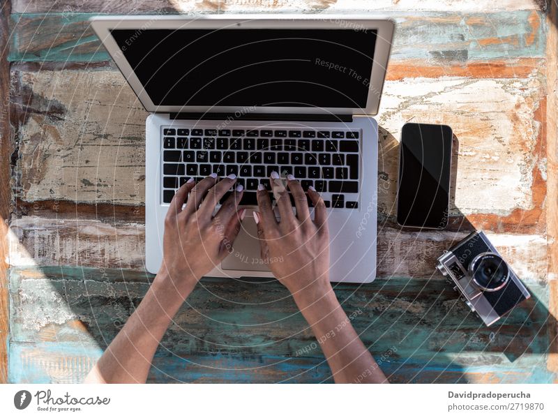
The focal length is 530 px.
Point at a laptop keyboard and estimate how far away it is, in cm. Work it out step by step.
Pixel: (265, 158)
Opposite edges: (163, 153), (358, 165)
Size in the image = √((358 − 163)² + (165 − 153)²) = 195 px
Real size ≈ 26.0 cm
Distance = focal length × real size / size in the image = 530 × 26.0 / 195 = 70.7 cm
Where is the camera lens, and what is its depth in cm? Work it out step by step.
Pixel: (489, 271)
Opposite edges: (473, 258), (503, 285)
Size in the image = √((503 − 473)² + (285 − 258)²) = 40 px
Real size ≈ 5.3 cm
Distance = focal length × real size / size in the image = 530 × 5.3 / 40 = 70.2 cm
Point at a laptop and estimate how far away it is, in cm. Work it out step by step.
Pixel: (261, 117)
Opposite edges: (91, 23), (376, 184)
Size in the image = √((376 − 91)² + (184 − 23)²) = 327 px
Real size ≈ 42.8 cm
Distance = focal length × real size / size in the image = 530 × 42.8 / 327 = 69.4 cm
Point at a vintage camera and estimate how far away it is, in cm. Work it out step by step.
Pixel: (483, 277)
Opposite edges: (455, 245), (510, 309)
Size in the image = √((510 − 455)² + (309 − 245)²) = 84 px
Real size ≈ 11.3 cm
Distance = focal length × real size / size in the image = 530 × 11.3 / 84 = 71.3 cm
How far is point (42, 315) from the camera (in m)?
0.78
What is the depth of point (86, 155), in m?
0.78
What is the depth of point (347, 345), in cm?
71.8
